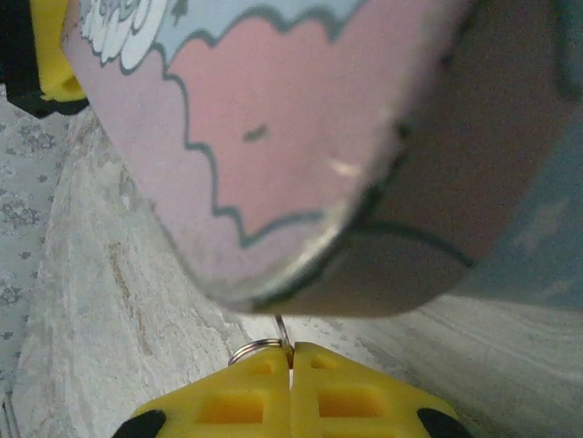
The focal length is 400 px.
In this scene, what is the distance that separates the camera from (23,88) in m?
0.147

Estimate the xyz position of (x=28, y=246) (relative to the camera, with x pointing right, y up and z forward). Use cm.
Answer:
(-37.5, -3.9, 56.7)

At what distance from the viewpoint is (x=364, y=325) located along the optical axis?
11.0 centimetres

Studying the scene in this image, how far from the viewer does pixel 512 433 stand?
7.8 centimetres

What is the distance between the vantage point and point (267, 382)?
0.242 ft

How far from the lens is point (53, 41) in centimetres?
14.8

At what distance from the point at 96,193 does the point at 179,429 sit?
348 mm

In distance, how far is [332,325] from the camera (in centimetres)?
11.9

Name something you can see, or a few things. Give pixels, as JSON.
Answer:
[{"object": "ring", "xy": [251, 349]}, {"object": "thin key", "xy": [281, 330]}]

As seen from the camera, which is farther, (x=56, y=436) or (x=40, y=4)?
(x=56, y=436)

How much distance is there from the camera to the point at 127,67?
0.257 ft

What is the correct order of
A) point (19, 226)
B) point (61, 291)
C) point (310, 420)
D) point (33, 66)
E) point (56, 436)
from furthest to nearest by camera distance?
point (19, 226) → point (61, 291) → point (56, 436) → point (33, 66) → point (310, 420)

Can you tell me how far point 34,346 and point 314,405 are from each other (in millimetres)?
501

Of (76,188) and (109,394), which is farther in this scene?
(76,188)

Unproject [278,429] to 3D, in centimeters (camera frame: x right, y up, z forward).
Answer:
(-0.2, -3.1, 6.0)

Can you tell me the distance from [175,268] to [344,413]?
0.497ft

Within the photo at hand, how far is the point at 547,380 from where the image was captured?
0.076m

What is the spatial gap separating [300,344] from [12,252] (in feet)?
1.992
